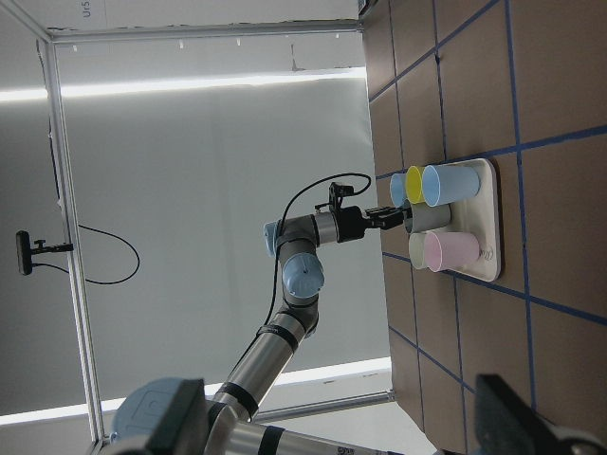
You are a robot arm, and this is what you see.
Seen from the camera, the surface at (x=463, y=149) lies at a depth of 852 mm.
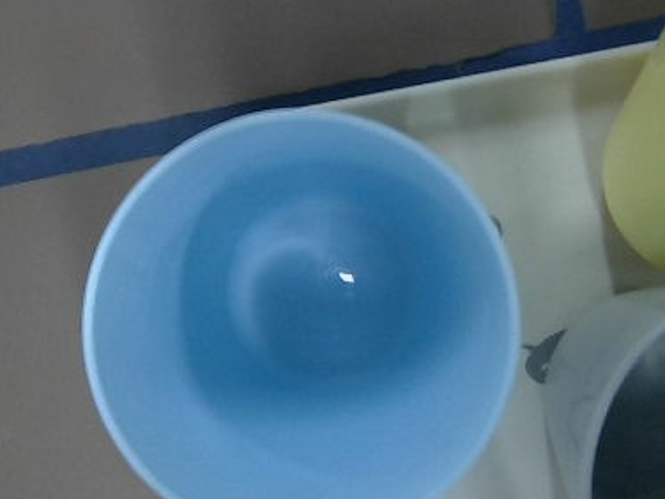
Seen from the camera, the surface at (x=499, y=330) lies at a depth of 146 mm.
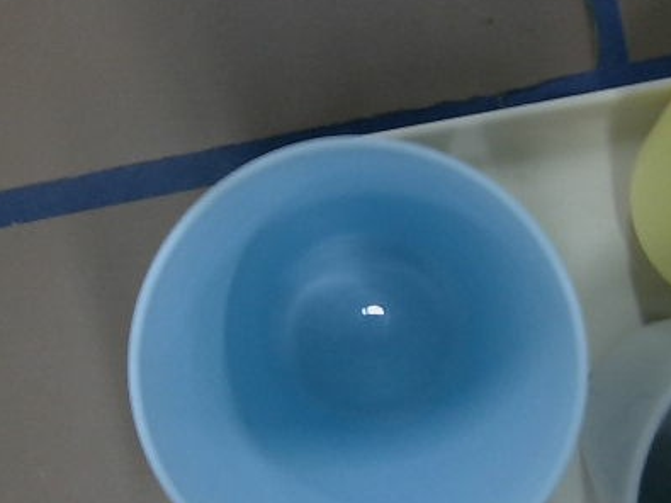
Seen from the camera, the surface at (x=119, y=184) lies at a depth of 218 mm.
